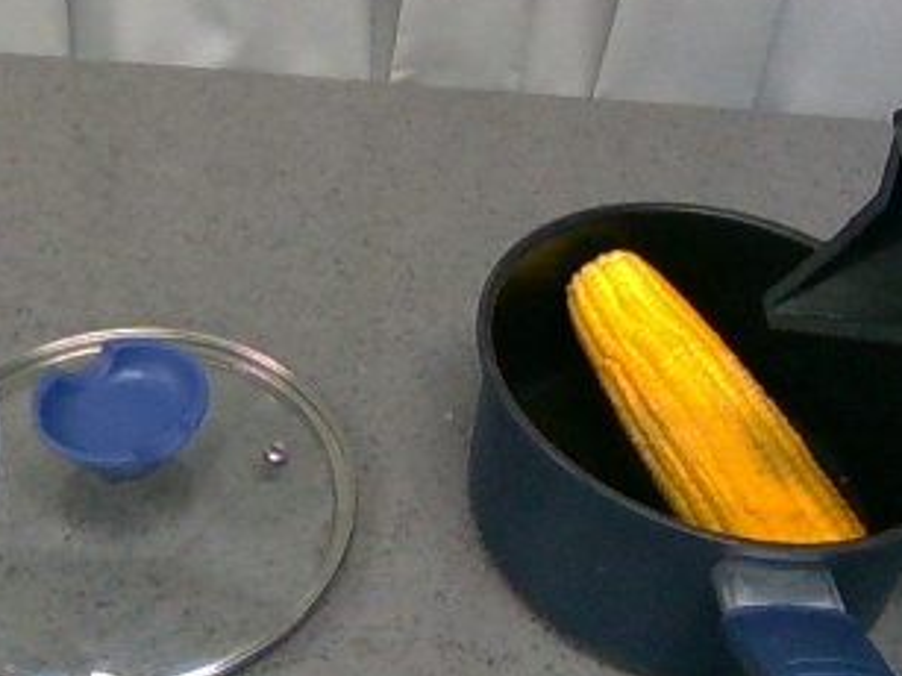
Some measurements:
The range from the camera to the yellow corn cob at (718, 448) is 15.3 inches.
